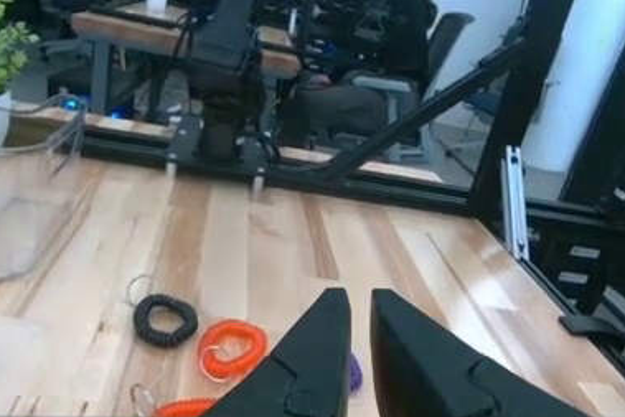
the orange-red coiled keychain at (220,368) distance from lens: 35cm
depth to the black coil: 36cm
width (the black coil): 4cm
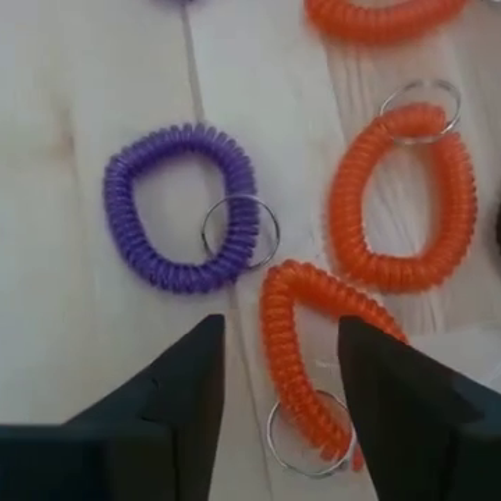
the purple spring keychain at (184,279) distance from lens: 13cm
depth to the orange-red coiled keychain at (412,124): 14cm
width (the purple spring keychain at (184,279)): 5cm
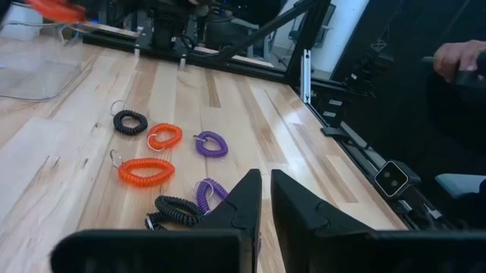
the orange-red coiled keychain at (142,163) distance from lens: 29cm
depth to the orange-red coil at (164,127): 36cm
